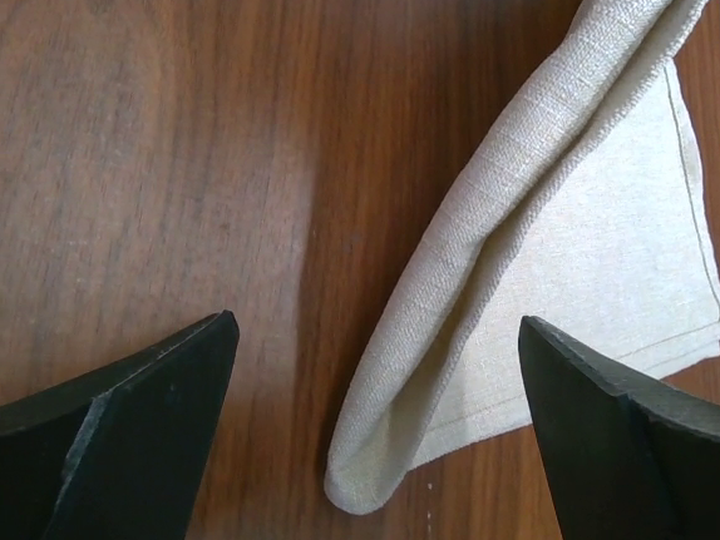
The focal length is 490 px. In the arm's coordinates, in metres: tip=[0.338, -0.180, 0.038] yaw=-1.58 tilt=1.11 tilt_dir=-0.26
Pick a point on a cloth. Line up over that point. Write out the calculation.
Cloth: pixel (572, 224)
Spot straight below the gripper: (376, 329)
Offset right in the picture ≈ 0.116 m
Offset up in the picture ≈ 0.053 m
Picture right, in the arm's axes = (cos(yaw), sin(yaw)) = (cos(-1.58), sin(-1.58)) = (-0.009, -1.000)
Picture up, in the arm's axes = (-sin(yaw), cos(yaw)) = (1.000, -0.009)
Move = offset right × picture right + offset up × picture up = 0.116 × (-0.009, -1.000) + 0.053 × (1.000, -0.009) = (0.052, -0.116) m
Target = tip + move = (0.338, -0.180) + (0.052, -0.116) = (0.390, -0.296) m
Length of the move = √(0.052² + (-0.116)²) = 0.127 m
Lined up to begin with (within 0.02 m)? 0.127 ≥ 0.02, so no
